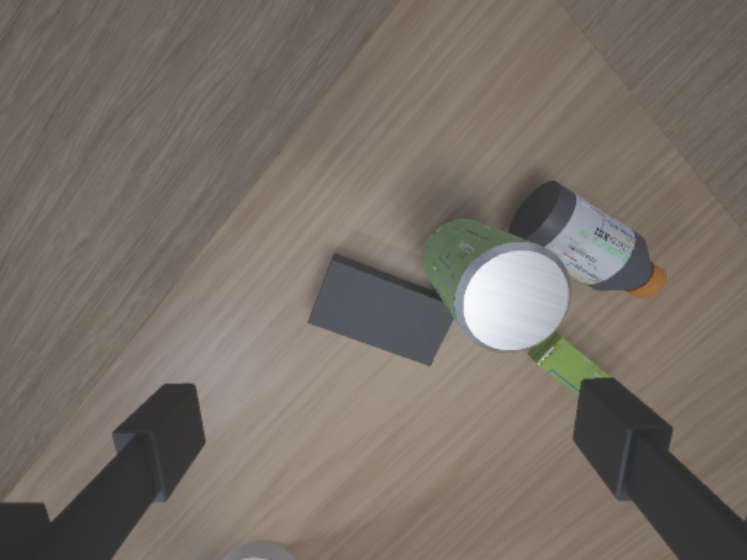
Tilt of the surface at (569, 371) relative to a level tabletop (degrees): 0
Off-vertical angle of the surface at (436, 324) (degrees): 90
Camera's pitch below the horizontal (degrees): 74
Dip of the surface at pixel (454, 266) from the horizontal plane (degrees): 90
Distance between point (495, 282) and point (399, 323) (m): 0.12
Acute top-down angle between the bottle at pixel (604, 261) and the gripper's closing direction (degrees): 31
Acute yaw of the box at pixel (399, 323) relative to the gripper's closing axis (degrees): 23
